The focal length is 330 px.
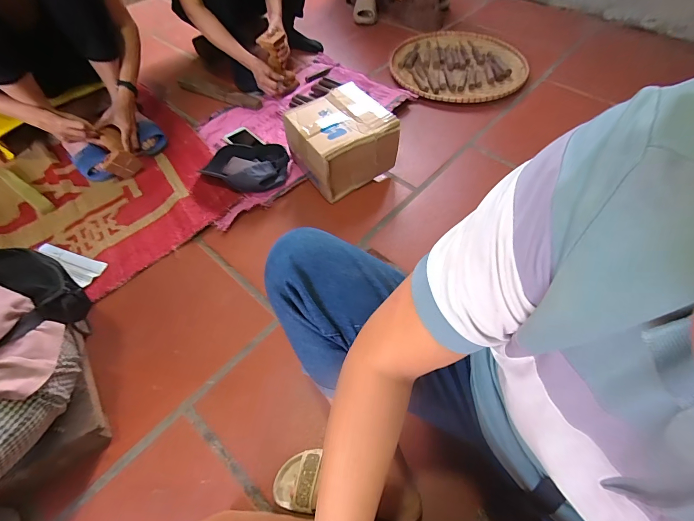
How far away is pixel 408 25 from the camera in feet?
4.94

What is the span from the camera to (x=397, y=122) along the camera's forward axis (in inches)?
32.91

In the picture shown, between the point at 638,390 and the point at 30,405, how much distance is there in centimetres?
66.6

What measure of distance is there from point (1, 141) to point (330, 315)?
1250 millimetres

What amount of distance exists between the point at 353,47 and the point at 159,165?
1053mm

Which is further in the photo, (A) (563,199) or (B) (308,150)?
(B) (308,150)

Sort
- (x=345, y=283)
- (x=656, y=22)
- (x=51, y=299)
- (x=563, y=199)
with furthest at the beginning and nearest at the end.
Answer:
(x=656, y=22), (x=51, y=299), (x=345, y=283), (x=563, y=199)

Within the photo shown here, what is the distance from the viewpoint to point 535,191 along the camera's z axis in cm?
18.5

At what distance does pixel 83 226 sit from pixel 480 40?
1.52 m

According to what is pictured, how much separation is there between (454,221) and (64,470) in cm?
95.2

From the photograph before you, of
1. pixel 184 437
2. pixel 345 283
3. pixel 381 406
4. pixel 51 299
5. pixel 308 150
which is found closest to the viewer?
pixel 381 406

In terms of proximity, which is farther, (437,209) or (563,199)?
(437,209)

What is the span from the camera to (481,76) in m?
1.22

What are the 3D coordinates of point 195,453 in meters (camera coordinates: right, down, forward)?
(-0.272, 0.348, 0.599)

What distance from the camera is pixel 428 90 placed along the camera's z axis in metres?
1.16

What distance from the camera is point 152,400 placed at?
0.66 metres

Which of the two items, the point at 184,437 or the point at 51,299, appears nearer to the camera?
the point at 51,299

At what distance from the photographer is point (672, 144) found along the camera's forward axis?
0.14 metres

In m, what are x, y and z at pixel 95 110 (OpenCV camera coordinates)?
(-0.802, -0.479, 1.103)

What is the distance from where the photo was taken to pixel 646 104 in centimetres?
15.1

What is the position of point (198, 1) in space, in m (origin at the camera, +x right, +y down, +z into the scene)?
(-0.449, -0.790, 1.048)

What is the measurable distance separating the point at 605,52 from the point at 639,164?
1.60 metres

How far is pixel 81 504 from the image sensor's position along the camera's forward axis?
56.2 centimetres
